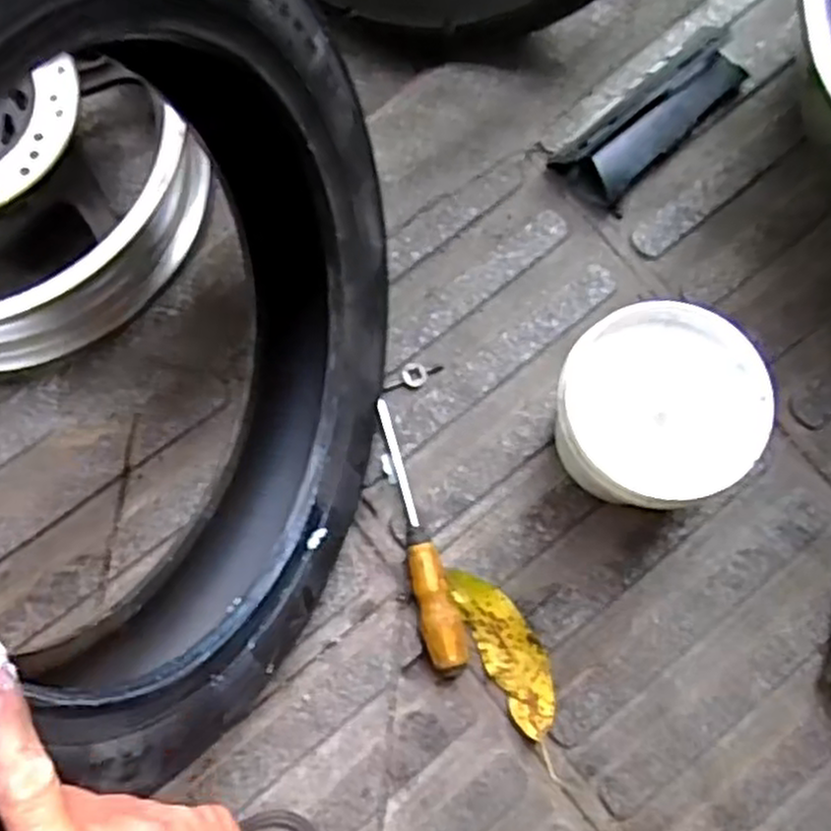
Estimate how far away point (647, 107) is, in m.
0.613
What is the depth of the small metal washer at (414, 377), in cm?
61.8
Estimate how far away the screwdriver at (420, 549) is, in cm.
58.2
